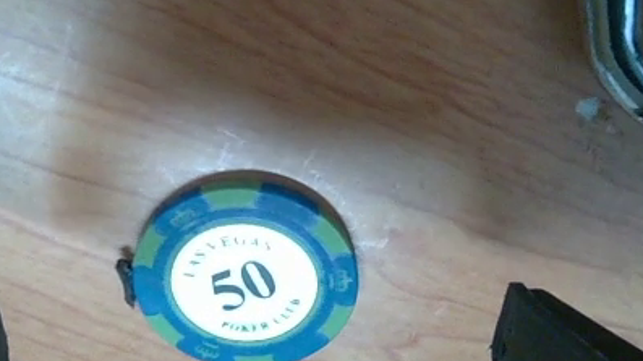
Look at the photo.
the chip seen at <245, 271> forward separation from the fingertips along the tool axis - 15 millimeters
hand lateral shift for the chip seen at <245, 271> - 1 millimeter left
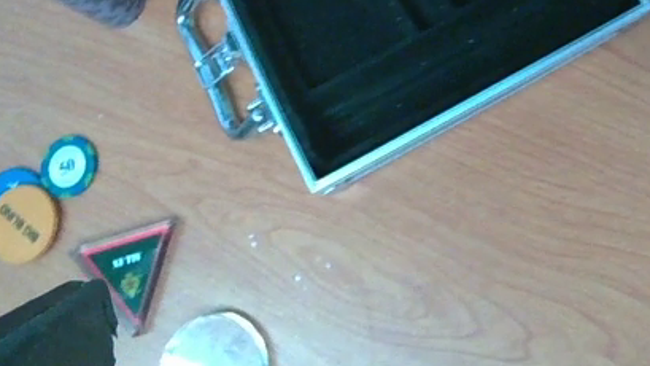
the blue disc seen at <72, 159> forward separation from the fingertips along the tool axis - 264 millimeters
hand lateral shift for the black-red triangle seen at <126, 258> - 167 millimeters left
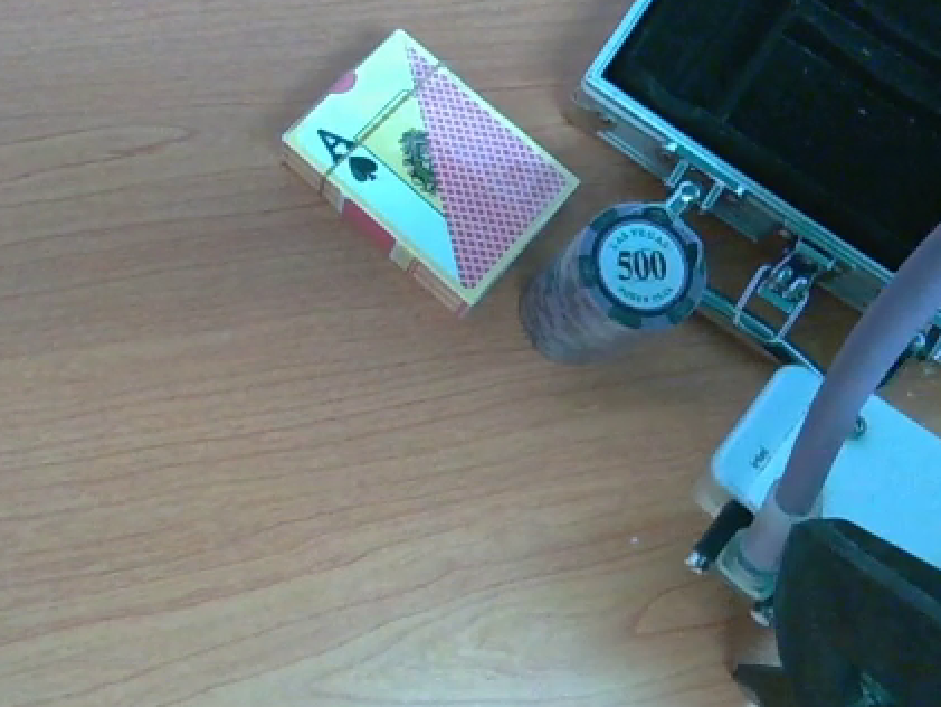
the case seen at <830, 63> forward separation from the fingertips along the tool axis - 285 millimeters
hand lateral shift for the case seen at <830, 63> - 185 millimeters right
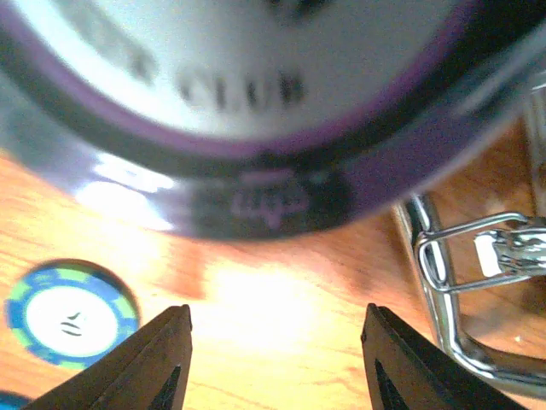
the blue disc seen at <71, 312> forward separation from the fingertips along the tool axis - 7 millimeters
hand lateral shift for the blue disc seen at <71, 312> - 65 millimeters left
